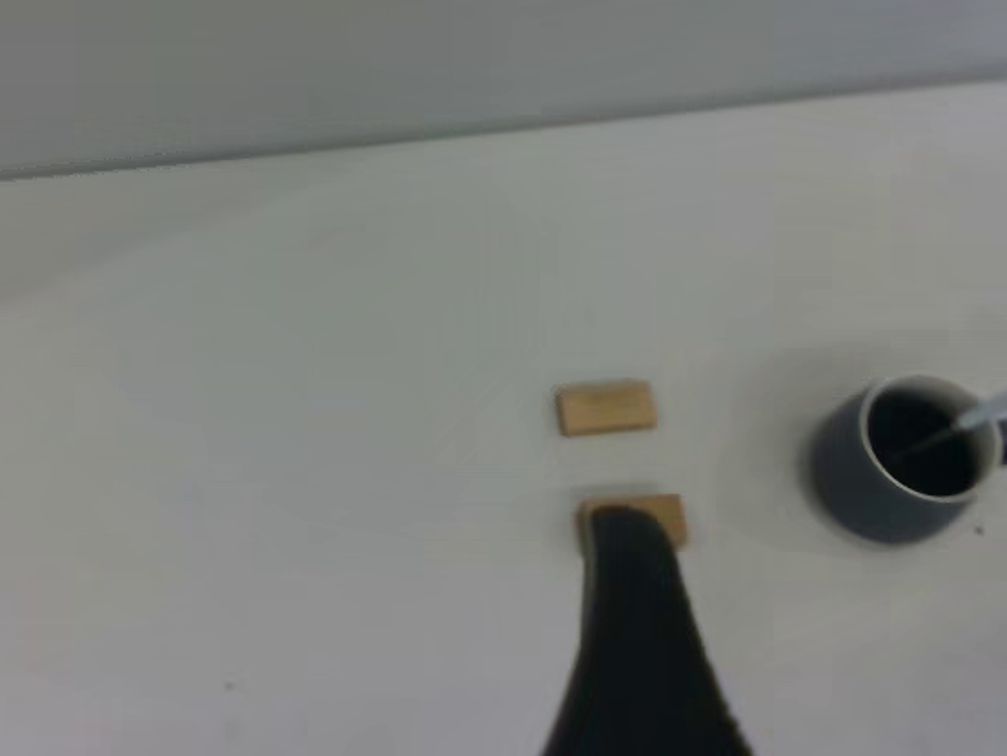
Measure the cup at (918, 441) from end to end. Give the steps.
Physical size: about 11.1 cm
Edges: (839, 521), (968, 392)
Size in the image = sqrt((968 - 839)^2 + (521 - 392)^2) = 182 px
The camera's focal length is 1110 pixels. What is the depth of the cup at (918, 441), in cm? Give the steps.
Distance = focal length * physical size / size in the image = 1110 * 11.1 / 182 = 67.7 cm
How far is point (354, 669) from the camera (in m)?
0.672
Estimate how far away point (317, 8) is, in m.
0.719
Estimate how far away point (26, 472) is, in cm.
72.5
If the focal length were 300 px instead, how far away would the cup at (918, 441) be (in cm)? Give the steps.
Distance = focal length * physical size / size in the image = 300 * 11.1 / 182 = 18.3 cm
